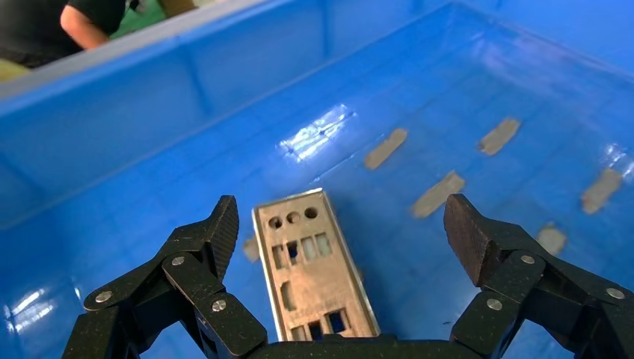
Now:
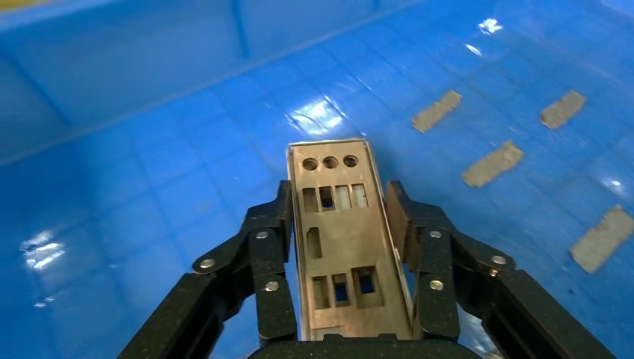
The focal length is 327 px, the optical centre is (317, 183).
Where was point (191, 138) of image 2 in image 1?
[160, 196]
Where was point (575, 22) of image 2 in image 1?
[507, 51]
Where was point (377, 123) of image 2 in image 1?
[331, 165]
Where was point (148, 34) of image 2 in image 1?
[113, 108]
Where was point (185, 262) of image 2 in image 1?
hidden
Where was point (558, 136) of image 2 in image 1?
[496, 161]
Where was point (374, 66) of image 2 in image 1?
[327, 110]
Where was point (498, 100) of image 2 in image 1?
[441, 132]
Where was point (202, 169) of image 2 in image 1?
[172, 225]
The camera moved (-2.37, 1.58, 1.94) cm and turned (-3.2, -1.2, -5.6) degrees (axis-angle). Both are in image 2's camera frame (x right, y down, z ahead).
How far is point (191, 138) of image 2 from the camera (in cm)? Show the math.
Same point in image 1: (160, 196)
Lens distortion: small
Corrected for the turn = (160, 196) rotated by (3.2, 1.2, 5.6) degrees = (169, 163)
Parallax in y = 163 - 138 = 25 px
Pixels from centre = 163 - 183 = -20 px
Depth = (focal length * move down - pixels from centre * move ahead) / parallax = (327 * 1.58 - (-20) * 1.94) / 25 = (516.66 - (-38.8)) / 25 = 555.46 / 25 = 22.2 cm
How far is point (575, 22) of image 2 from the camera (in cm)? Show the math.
Same point in image 1: (507, 51)
Lens distortion: small
Corrected for the turn = (507, 51) rotated by (3.2, 1.2, 5.6) degrees = (534, 48)
Parallax in x = 534 - 575 = -41 px
Pixels from centre = 534 - 317 = 217 px
Depth = (focal length * move right - pixels from centre * move ahead) / parallax = (327 * (-2.37) - 217 * 1.94) / (-41) = (-774.99 - 420.98) / (-41) = -1195.97 / (-41) = 29.2 cm
